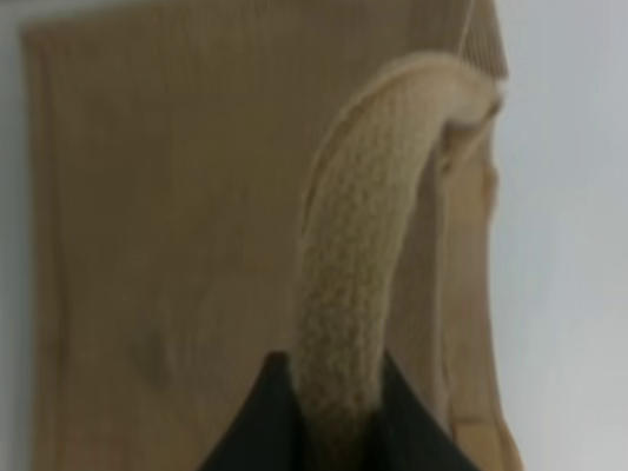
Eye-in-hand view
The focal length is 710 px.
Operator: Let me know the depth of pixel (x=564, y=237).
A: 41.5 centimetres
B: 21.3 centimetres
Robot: A
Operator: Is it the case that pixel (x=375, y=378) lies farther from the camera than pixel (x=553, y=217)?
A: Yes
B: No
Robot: B
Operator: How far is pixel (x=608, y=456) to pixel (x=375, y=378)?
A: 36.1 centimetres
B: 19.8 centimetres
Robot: A
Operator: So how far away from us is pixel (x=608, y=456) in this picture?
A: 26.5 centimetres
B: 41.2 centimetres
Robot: B
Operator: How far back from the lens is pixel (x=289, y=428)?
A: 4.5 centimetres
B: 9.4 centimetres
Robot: B
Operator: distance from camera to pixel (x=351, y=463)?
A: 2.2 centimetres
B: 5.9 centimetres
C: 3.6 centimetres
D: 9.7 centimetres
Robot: D
